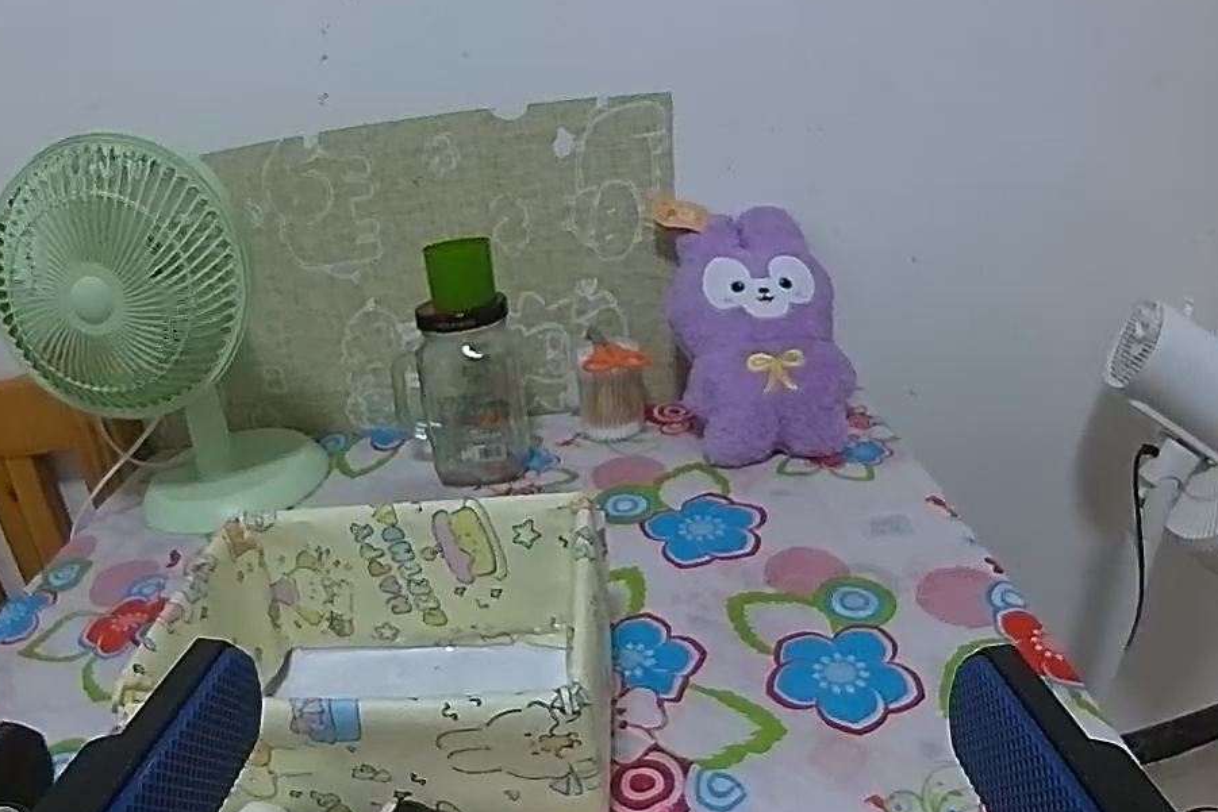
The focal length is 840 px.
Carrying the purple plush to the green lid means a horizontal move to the left in the frame.
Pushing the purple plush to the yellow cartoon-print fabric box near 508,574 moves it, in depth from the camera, closer
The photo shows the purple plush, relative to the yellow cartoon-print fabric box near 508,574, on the right.
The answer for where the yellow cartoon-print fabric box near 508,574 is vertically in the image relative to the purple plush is down.
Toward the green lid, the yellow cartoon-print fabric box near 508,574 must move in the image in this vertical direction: up.
